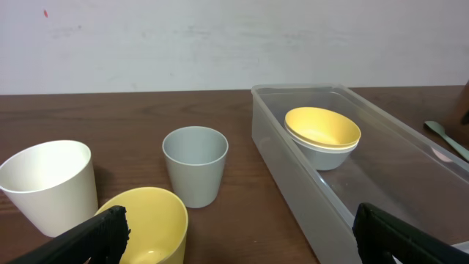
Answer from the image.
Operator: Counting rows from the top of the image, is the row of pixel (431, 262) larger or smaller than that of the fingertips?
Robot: larger
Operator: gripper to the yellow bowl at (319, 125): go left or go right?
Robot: right
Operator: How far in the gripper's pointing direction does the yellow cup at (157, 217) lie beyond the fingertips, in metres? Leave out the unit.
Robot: 0.101
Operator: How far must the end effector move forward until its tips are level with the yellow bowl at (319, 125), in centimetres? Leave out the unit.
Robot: 31.2
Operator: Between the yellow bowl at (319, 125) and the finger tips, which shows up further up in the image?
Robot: the yellow bowl at (319, 125)
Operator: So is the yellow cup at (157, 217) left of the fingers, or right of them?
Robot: left
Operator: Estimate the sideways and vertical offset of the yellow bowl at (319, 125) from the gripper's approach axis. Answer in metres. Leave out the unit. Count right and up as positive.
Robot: [0.148, -0.102]
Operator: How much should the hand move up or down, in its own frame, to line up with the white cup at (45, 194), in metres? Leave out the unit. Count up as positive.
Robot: -0.072
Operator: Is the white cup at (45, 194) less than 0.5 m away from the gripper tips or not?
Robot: yes
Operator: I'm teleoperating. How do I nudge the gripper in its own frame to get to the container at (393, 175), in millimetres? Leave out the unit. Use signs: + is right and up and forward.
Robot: [229, -136, 211]
